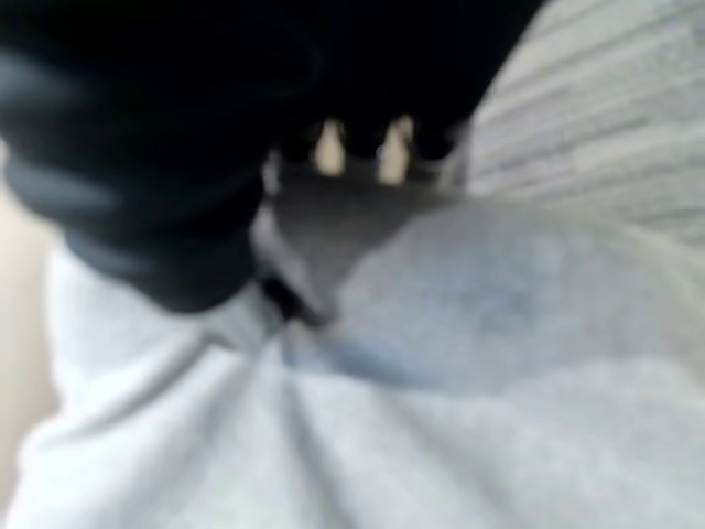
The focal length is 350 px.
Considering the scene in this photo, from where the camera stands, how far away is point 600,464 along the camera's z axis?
0.325ft

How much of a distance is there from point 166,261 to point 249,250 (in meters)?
0.036

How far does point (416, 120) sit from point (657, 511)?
124 mm

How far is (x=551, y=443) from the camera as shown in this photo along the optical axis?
0.106 m

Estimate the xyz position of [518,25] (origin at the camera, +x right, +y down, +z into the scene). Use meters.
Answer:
(0.046, -0.065, 0.089)

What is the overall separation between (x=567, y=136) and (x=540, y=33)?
0.649 ft

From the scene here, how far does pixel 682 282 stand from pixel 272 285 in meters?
0.151

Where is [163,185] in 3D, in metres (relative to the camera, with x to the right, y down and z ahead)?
(-0.030, -0.017, 0.061)

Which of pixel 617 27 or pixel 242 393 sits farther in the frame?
pixel 617 27

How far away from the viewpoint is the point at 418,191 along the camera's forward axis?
0.152 meters

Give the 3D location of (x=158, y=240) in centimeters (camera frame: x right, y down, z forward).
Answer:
(-3.6, -0.8, 7.0)

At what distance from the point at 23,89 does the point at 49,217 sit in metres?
0.025

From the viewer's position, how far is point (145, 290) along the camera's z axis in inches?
3.18

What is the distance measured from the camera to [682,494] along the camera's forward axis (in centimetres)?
8.9

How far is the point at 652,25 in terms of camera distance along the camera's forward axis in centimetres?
38.3

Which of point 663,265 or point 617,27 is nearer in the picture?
point 663,265

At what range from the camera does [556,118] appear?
0.425 metres

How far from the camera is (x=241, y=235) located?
3.77 inches

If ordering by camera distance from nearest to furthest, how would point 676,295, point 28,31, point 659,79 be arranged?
point 28,31 → point 676,295 → point 659,79

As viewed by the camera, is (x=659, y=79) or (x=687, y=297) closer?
(x=687, y=297)

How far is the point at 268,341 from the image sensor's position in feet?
0.457

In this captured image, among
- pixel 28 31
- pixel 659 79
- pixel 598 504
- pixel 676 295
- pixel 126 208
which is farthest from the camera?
pixel 659 79
